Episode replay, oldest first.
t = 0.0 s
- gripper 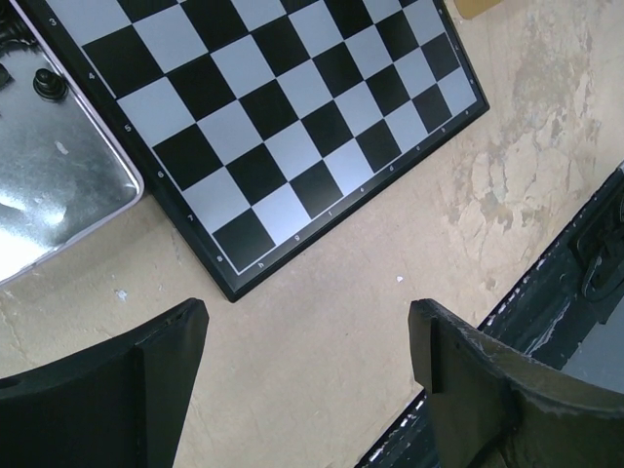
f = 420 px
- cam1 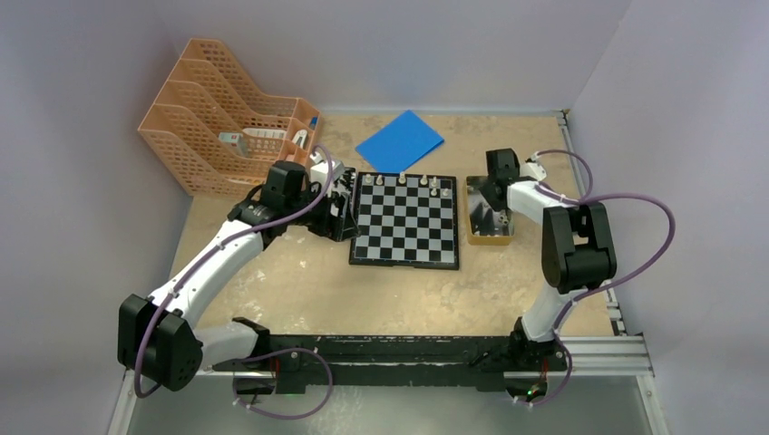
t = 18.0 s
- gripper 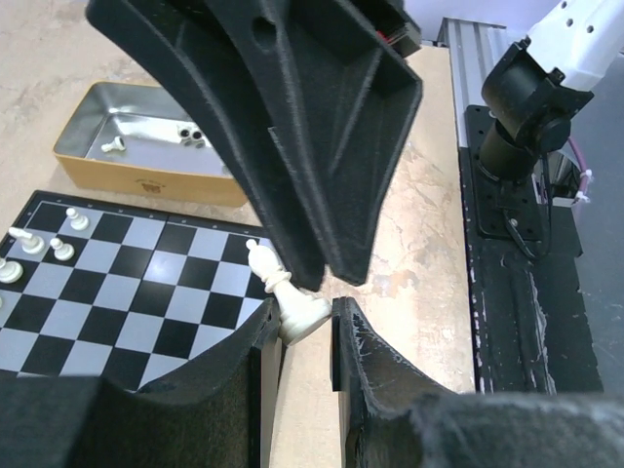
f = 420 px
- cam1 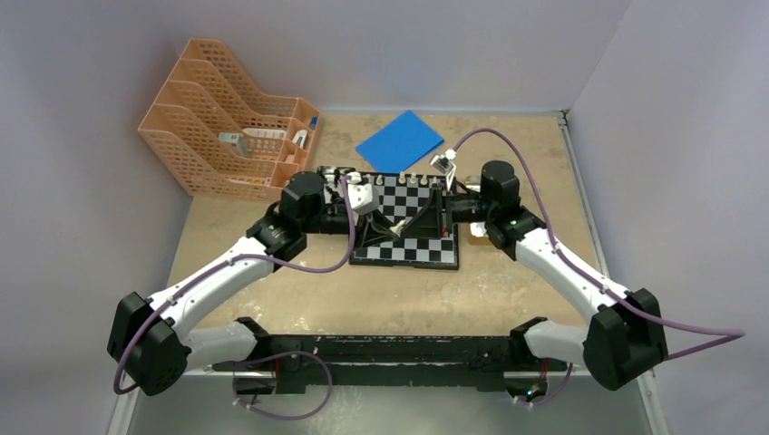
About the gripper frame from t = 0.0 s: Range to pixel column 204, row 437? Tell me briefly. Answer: Around 29.1 centimeters.
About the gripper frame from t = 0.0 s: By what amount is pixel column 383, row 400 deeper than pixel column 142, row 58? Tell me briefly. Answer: Close to 9.7 centimeters.
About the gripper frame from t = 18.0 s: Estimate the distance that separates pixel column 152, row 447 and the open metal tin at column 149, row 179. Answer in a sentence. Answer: The distance is about 41.4 centimeters.
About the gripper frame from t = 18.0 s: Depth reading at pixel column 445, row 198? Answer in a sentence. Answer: Its depth is about 47.3 centimeters.
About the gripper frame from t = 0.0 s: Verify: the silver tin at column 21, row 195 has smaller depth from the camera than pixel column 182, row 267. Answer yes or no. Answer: Yes.
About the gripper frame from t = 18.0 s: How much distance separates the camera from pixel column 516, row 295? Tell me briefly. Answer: Maybe 40.5 centimeters.
